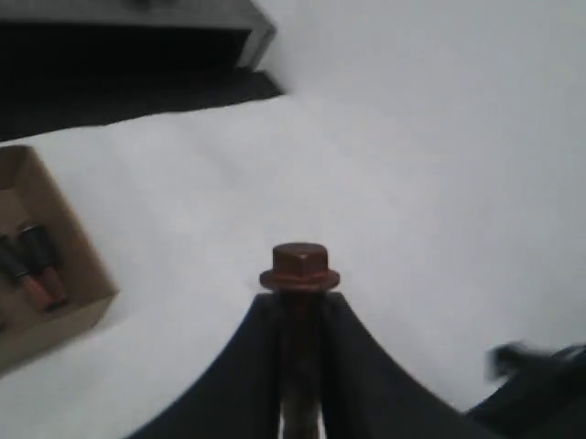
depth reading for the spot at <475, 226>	24 inches
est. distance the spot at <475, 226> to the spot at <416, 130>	6 inches
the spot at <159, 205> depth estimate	20 inches
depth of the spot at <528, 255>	23 inches
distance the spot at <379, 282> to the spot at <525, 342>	8 inches
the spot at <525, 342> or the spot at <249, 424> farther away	the spot at <525, 342>
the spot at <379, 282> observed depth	26 inches
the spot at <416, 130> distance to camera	25 inches
